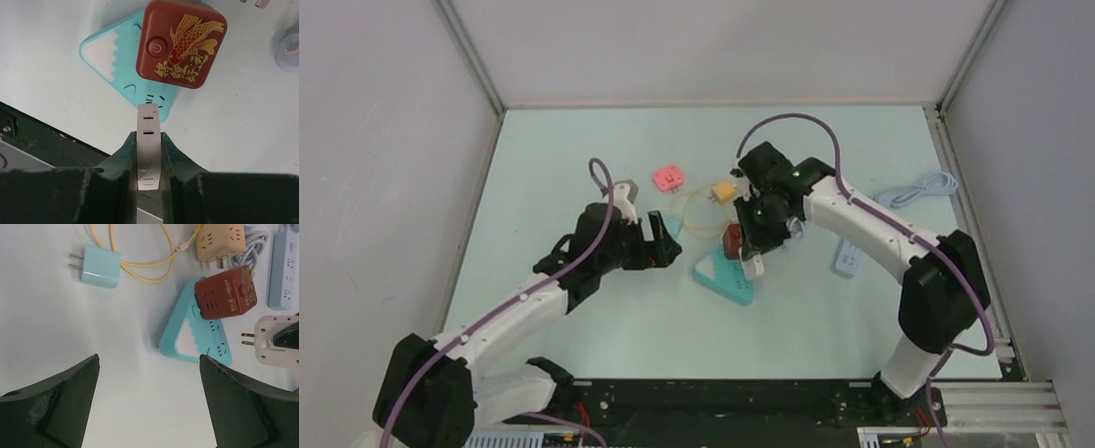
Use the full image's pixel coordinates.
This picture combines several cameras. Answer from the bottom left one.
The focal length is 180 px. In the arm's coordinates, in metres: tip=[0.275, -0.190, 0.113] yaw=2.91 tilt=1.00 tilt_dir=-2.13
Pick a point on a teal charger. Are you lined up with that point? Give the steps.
Teal charger: pixel (100, 266)
Going straight down, the gripper lands at: (114, 354)
Offset right in the image ≈ -0.024 m
Offset up in the image ≈ 0.102 m
Image right, in the arm's axes = (cos(yaw), sin(yaw)) = (cos(2.91), sin(2.91)) = (-0.973, 0.230)
Image up, in the arm's axes = (-sin(yaw), cos(yaw)) = (-0.230, -0.973)
Move = offset right · image right + offset up · image up = -0.024 · (-0.973, 0.230) + 0.102 · (-0.230, -0.973) = (0.000, -0.105) m
New position = tip + move = (0.275, -0.190) + (0.000, -0.105) = (0.275, -0.295) m
Length of the move = √(0.000² + (-0.105)²) = 0.105 m
Lined up (within 0.02 m)? 0.105 ≥ 0.02, so no
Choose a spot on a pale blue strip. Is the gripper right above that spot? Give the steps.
Pale blue strip: pixel (283, 266)
Going straight down, the gripper lands at: (114, 354)
Offset right in the image ≈ 0.353 m
Offset up in the image ≈ 0.174 m
Image right, in the arm's axes = (cos(yaw), sin(yaw)) = (cos(2.91), sin(2.91)) = (-0.973, 0.230)
Image up, in the arm's axes = (-sin(yaw), cos(yaw)) = (-0.230, -0.973)
Move = offset right · image right + offset up · image up = 0.353 · (-0.973, 0.230) + 0.174 · (-0.230, -0.973) = (-0.383, -0.088) m
New position = tip + move = (0.275, -0.190) + (-0.383, -0.088) = (-0.108, -0.278) m
Length of the move = √((-0.383)² + (-0.088)²) = 0.393 m
Lined up (within 0.02 m)? 0.393 ≥ 0.02, so no
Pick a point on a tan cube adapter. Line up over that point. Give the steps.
Tan cube adapter: pixel (220, 240)
Going straight down, the gripper lands at: (114, 354)
Offset right in the image ≈ 0.140 m
Offset up in the image ≈ 0.161 m
Image right, in the arm's axes = (cos(yaw), sin(yaw)) = (cos(2.91), sin(2.91)) = (-0.973, 0.230)
Image up, in the arm's axes = (-sin(yaw), cos(yaw)) = (-0.230, -0.973)
Move = offset right · image right + offset up · image up = 0.140 · (-0.973, 0.230) + 0.161 · (-0.230, -0.973) = (-0.173, -0.124) m
New position = tip + move = (0.275, -0.190) + (-0.173, -0.124) = (0.102, -0.314) m
Length of the move = √((-0.173)² + (-0.124)²) = 0.213 m
Lined up before moving (within 0.02 m)? 0.213 ≥ 0.02, so no
